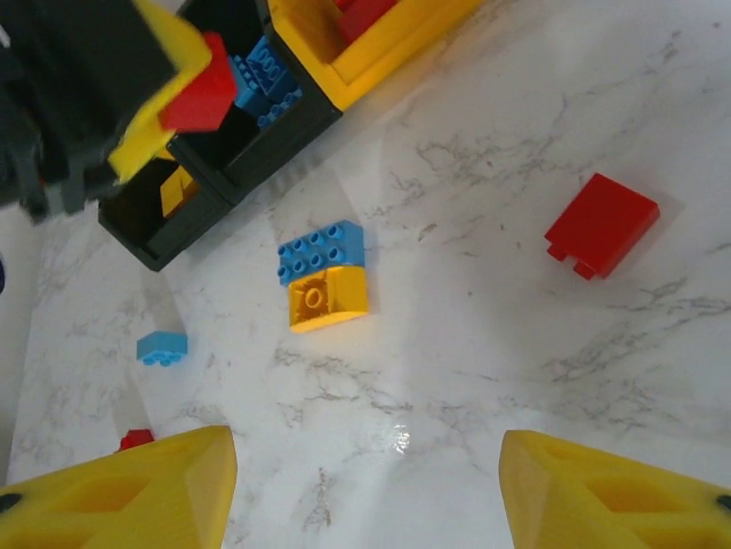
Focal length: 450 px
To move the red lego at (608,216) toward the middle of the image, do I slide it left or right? left
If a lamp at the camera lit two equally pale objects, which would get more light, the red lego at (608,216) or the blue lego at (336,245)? the red lego
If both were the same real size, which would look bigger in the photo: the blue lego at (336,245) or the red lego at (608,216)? the red lego
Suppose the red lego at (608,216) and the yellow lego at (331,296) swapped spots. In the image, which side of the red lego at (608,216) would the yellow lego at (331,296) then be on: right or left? right
